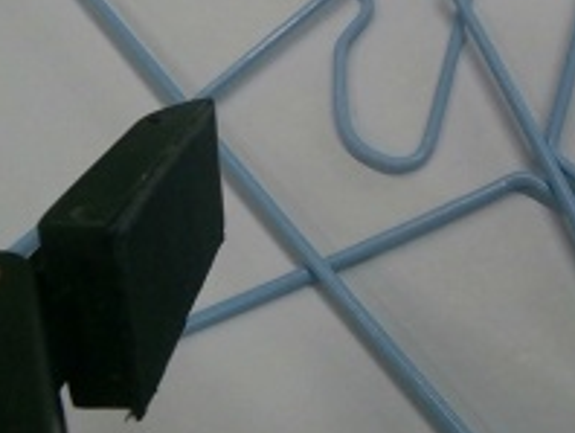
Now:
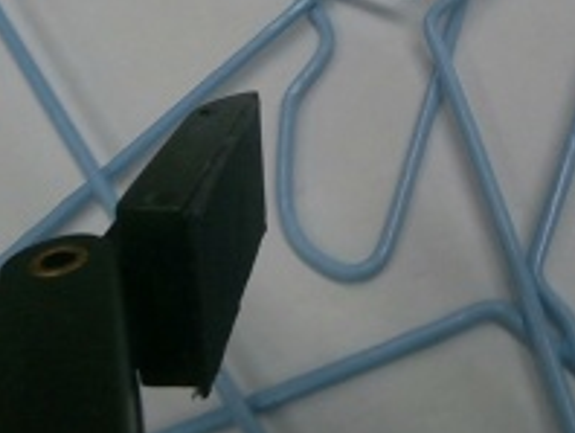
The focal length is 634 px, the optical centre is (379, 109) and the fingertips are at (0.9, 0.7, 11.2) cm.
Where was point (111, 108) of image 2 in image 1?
[189, 63]
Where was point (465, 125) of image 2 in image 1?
[488, 53]
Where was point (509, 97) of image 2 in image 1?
[519, 34]
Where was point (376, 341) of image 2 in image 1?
[424, 211]
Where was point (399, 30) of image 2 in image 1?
out of view
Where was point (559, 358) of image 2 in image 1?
out of view
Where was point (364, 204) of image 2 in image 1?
[408, 117]
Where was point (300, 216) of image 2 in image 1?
[357, 130]
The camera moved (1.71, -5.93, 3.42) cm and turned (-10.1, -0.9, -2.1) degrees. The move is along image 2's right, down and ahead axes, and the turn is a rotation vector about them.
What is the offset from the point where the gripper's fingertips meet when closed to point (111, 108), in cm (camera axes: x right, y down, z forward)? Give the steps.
Same point in image 1: (189, 63)
Lens distortion: small
With the camera's turn undone = (189, 63) rotated by (10.1, 0.9, 2.1) degrees = (198, -59)
Parallax in y = -59 - 108 = -167 px
Pixels from centre = -59 - 109 = -168 px
Depth = (focal length * move down - pixels from centre * move ahead) / parallax = (634 * (-5.93) - (-168) * 3.42) / (-167) = (-3759.62 - (-574.56)) / (-167) = -3185.06 / (-167) = 19.1 cm
Right of the camera = (x - centre x) * depth / focal length = (111 - 379) * 19.1 / 634 = -8.1 cm
Down from the camera = (y - centre y) * depth / focal length = (108 - 109) * 19.1 / 634 = 0.0 cm
Offset = (right, down, depth) - fingertips = (-8.1, 0.0, 19.1) - (0.9, 0.7, 11.2) = (-9.0, -0.7, 7.9) cm
Between the fingers? no
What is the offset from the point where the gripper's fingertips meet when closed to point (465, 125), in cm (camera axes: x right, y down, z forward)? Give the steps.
Same point in image 1: (488, 53)
Lens distortion: small
With the camera's turn undone = (488, 53) rotated by (10.1, 0.9, 2.1) degrees = (506, -59)
Parallax in y = -59 - 125 = -184 px
Pixels from centre = -59 - 109 = -168 px
Depth = (focal length * move down - pixels from centre * move ahead) / parallax = (634 * (-5.93) - (-168) * 3.42) / (-184) = (-3759.62 - (-574.56)) / (-184) = -3185.06 / (-184) = 17.3 cm
Right of the camera = (x - centre x) * depth / focal length = (465 - 379) * 17.3 / 634 = 2.3 cm
Down from the camera = (y - centre y) * depth / focal length = (125 - 109) * 17.3 / 634 = 0.4 cm
Offset = (right, down, depth) - fingertips = (2.3, 0.4, 17.3) - (0.9, 0.7, 11.2) = (1.4, -0.3, 6.1) cm
Between the fingers? no
